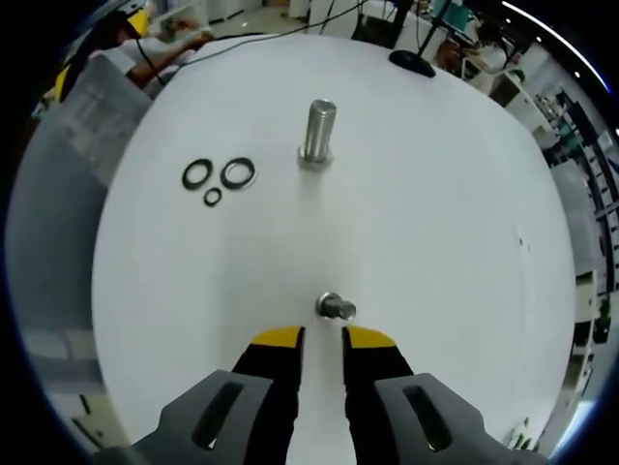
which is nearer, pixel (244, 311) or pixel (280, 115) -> pixel (244, 311)
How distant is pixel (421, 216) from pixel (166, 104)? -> 0.366m
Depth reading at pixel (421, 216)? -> 0.180m
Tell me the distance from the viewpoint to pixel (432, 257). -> 0.171m
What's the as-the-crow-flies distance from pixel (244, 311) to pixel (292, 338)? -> 0.069m
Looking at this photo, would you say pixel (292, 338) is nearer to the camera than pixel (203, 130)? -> yes
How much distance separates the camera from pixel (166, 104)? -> 0.192m
